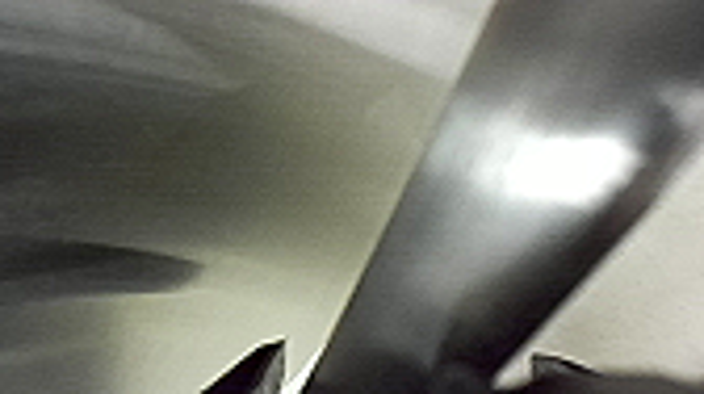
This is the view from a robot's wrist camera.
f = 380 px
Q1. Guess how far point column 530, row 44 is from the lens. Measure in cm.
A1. 7.2 cm

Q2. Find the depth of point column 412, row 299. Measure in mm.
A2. 87 mm

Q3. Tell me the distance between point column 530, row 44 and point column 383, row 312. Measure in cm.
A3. 6.5 cm

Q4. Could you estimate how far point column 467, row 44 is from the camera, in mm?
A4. 158 mm

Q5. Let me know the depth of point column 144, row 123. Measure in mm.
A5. 112 mm

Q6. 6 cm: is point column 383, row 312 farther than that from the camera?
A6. Yes

